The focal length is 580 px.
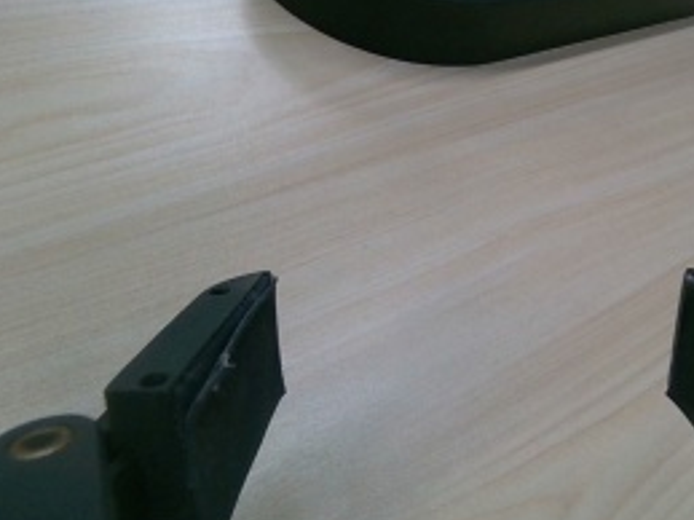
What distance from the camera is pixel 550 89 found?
0.791 ft

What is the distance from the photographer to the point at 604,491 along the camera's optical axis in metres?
0.146

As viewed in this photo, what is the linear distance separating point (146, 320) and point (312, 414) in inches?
1.95

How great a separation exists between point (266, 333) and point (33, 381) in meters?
0.079

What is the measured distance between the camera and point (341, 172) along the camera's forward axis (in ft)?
0.642

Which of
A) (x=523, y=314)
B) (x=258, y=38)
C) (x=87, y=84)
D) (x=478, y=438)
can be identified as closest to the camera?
(x=478, y=438)

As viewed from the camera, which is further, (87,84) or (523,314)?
(87,84)

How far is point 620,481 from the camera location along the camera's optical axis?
0.148 m

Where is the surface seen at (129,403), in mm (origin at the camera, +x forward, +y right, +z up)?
(68, -24, -16)

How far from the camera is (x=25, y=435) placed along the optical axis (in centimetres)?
7.0

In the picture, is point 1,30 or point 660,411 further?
point 1,30

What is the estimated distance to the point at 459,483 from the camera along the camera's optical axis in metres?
0.143

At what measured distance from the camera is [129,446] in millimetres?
69

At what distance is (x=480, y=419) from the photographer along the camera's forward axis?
0.153m

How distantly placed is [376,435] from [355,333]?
2.9cm

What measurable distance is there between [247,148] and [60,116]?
0.186 feet

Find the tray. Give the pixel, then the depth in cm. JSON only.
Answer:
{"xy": [483, 33], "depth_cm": 22.8}

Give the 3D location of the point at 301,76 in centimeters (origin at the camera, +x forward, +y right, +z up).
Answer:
(21.9, -1.6, 6.8)
